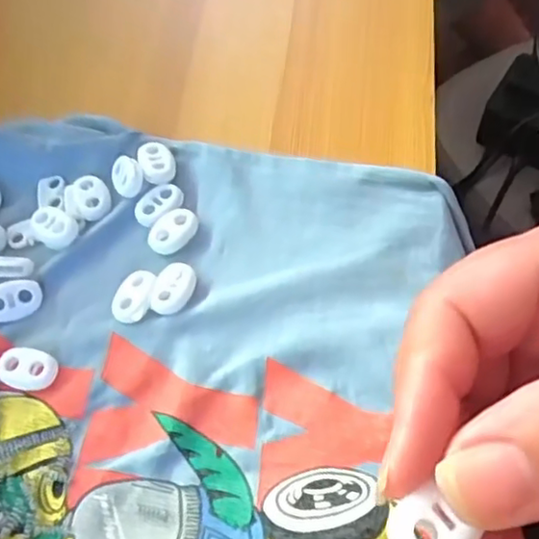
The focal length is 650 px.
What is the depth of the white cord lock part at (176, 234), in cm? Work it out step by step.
Edge pixels: (153, 250), (192, 211)
Real size: about 2.3 cm
Apparent size = sqrt((192 - 153)^2 + (250 - 211)^2) = 55 px
Distance from the camera = focal length * real size / apparent size = 650 * 2.3 / 55 = 27.2 cm
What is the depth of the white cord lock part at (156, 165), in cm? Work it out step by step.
Edge pixels: (156, 141), (156, 184)
Real size: about 1.9 cm
Apparent size = 184 - 141 = 43 px
Distance from the camera = focal length * real size / apparent size = 650 * 1.9 / 43 = 28.7 cm
